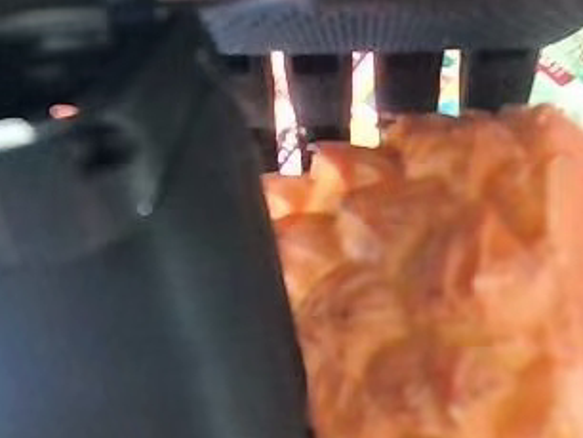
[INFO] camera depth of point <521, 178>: 0.08m
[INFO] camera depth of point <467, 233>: 0.08m
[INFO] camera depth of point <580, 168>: 0.08m
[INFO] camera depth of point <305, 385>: 0.08m
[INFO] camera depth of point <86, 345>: 0.06m
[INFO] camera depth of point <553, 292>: 0.07m
